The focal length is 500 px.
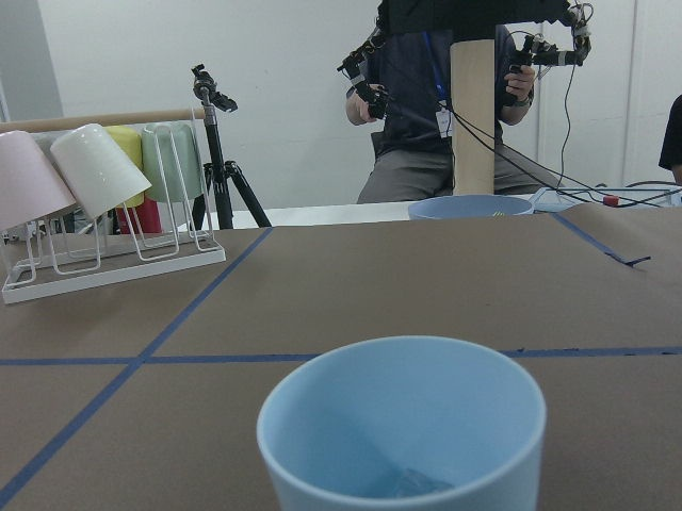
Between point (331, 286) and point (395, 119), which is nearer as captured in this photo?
point (331, 286)

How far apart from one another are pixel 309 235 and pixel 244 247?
9.0 centimetres

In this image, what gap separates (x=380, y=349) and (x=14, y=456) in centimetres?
21.0

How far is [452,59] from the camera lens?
1.21 meters

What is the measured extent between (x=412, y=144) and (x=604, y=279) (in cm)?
127.1

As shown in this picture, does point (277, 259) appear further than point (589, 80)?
No

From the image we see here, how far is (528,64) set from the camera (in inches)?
53.78

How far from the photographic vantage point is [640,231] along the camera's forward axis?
571mm

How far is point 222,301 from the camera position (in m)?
0.46

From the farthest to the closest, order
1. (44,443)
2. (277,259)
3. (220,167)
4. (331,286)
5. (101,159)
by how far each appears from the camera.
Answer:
(220,167), (277,259), (101,159), (331,286), (44,443)

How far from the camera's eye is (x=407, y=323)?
0.38 m

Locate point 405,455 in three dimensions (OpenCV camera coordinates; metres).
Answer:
(0.027, 0.082, 0.207)

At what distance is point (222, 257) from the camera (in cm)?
58.2

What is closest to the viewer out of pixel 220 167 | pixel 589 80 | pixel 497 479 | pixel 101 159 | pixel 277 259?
pixel 497 479

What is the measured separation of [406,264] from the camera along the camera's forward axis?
51.8cm

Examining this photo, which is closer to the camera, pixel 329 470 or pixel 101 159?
pixel 329 470

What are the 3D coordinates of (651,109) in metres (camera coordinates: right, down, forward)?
(1.502, -0.724, 2.391)

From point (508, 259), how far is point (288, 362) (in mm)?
281

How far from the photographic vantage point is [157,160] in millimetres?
570

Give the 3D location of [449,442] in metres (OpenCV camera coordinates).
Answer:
(0.043, 0.074, 0.199)

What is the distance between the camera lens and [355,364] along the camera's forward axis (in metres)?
0.20

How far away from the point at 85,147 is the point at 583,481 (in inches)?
20.05

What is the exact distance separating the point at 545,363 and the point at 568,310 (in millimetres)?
91
